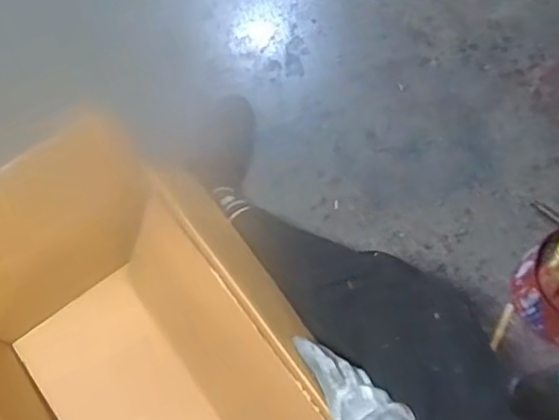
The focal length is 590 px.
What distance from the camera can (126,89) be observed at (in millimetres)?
959

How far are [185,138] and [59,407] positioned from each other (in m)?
0.449

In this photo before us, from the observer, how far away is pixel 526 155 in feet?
3.316

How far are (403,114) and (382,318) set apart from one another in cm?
48.1

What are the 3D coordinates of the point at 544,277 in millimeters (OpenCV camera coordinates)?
(362, 90, 876)

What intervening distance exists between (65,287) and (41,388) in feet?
0.542

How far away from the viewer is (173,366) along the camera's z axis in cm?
82.7

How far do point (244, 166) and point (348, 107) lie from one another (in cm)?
21.0

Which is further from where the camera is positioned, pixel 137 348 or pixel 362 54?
pixel 362 54

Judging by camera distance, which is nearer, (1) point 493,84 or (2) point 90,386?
(2) point 90,386

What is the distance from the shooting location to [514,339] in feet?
2.864

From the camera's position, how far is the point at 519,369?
86.1 cm

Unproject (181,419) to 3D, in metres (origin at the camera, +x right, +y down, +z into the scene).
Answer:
(-0.138, 0.283, 0.815)

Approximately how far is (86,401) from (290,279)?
1.080 ft

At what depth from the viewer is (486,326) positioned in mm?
884

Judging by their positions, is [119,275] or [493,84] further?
[493,84]

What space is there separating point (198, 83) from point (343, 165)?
28.3cm

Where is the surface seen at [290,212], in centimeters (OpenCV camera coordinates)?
(1.3, 0.2, 95.9)

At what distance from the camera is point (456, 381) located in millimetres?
579

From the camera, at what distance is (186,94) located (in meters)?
0.983

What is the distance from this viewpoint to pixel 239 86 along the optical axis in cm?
100.9
